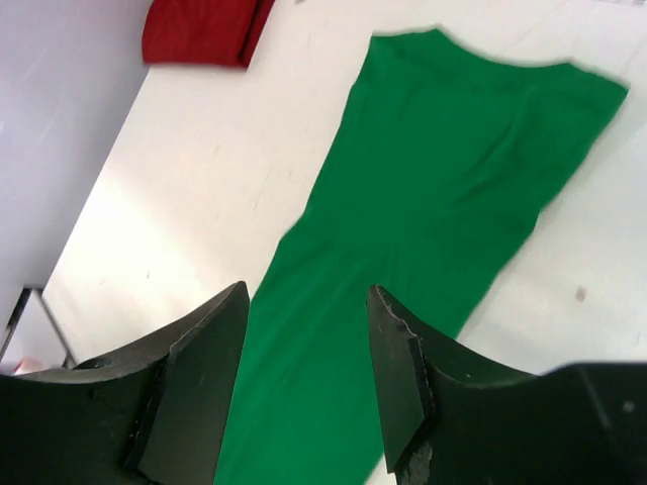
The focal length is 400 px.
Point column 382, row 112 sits 398mm from the camera.
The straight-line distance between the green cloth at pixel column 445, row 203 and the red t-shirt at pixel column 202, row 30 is 453mm.
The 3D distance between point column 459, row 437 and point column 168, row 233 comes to 567mm.
